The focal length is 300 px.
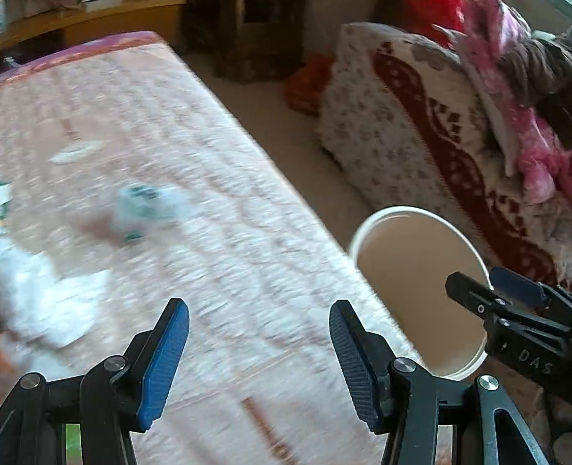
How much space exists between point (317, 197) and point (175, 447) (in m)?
0.84

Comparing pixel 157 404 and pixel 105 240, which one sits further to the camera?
pixel 105 240

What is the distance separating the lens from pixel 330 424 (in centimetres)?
16.8

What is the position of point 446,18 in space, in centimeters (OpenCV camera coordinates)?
(48.6, -61.4, 62.6)

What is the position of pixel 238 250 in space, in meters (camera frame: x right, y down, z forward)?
(-0.037, 0.014, 0.233)

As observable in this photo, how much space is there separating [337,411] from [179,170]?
24.3 centimetres

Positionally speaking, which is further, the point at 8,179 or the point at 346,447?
the point at 8,179

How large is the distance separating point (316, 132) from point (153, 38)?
0.66 metres

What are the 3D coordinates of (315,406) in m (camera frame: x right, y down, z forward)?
(0.021, 0.113, 0.174)

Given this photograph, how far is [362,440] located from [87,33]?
1.43 m

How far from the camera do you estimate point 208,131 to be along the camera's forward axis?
0.32 meters

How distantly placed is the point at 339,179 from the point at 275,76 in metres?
0.70

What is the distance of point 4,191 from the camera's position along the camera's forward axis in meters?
0.17

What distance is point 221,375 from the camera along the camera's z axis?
0.17m

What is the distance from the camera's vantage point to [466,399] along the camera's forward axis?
66 mm

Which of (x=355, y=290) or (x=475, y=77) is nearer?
(x=355, y=290)

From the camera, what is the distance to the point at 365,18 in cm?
122.6

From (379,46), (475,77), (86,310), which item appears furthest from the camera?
(379,46)

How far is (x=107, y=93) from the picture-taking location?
1.097 feet

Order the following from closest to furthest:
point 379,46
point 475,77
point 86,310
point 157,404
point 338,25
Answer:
point 157,404 < point 86,310 < point 475,77 < point 379,46 < point 338,25

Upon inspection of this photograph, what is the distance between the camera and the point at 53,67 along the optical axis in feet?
1.21

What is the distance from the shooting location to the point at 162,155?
279 mm

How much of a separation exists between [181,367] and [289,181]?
81.4cm
